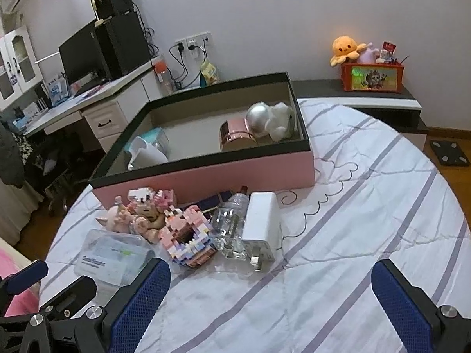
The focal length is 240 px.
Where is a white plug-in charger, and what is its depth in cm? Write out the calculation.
Pixel: (261, 227)
Opposite edges: (261, 192), (261, 269)
Apparent size = 269 - 192 = 77 px
True size ≈ 6.7 cm
Distance = focal length × true size / apparent size = 240 × 6.7 / 77 = 20.9 cm
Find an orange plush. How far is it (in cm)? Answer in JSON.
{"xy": [344, 47], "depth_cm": 100.6}
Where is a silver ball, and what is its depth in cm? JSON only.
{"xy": [257, 116], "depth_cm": 30.8}
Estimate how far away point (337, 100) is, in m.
1.064
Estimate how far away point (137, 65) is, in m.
1.121
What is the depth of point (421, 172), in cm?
24.4
